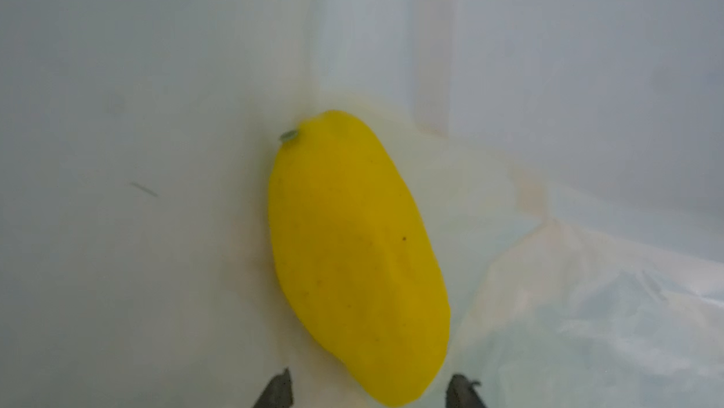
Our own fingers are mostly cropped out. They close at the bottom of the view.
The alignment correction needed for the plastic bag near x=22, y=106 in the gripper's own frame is 8 cm to the left and 6 cm up.
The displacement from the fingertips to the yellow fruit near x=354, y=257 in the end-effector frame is 0 cm to the left, 1 cm up and 4 cm forward.
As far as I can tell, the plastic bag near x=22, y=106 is 9 cm from the camera.
